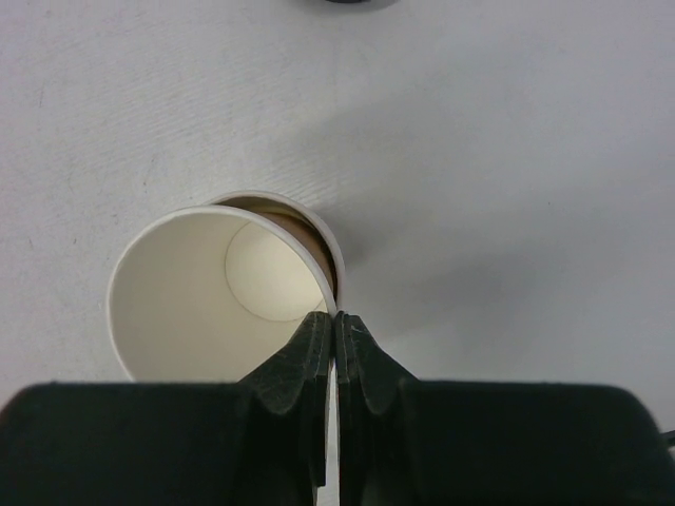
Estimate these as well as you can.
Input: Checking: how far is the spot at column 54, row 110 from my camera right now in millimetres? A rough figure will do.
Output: 307 millimeters
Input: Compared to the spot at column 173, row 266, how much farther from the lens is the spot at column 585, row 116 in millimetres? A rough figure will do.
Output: 101 millimeters
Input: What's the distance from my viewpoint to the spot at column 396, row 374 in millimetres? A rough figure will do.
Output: 87 millimeters
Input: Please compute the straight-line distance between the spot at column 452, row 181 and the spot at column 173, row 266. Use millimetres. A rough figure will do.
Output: 195 millimeters
